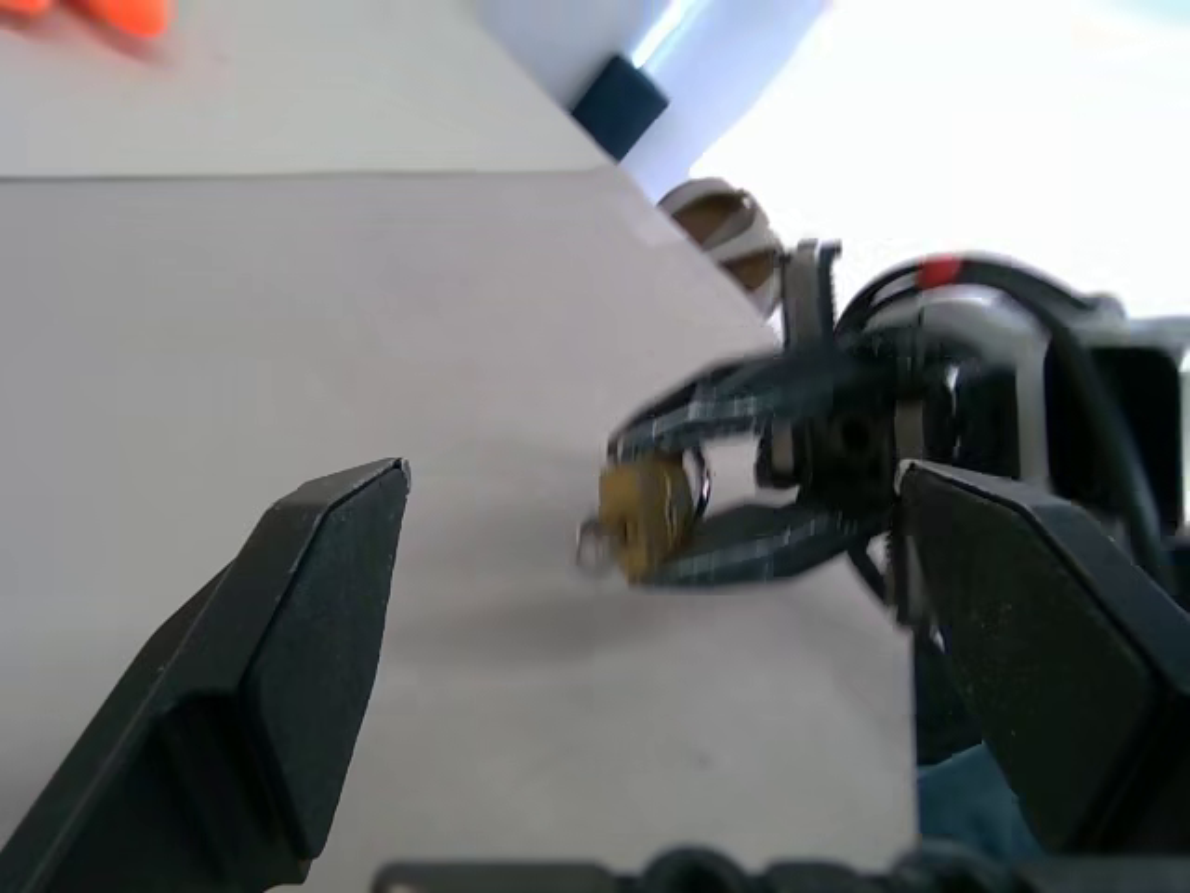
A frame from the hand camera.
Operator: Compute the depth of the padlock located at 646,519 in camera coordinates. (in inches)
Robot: The padlock located at 646,519 sits about 5.8in away.
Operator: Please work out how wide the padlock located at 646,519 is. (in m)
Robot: Roughly 0.024m.
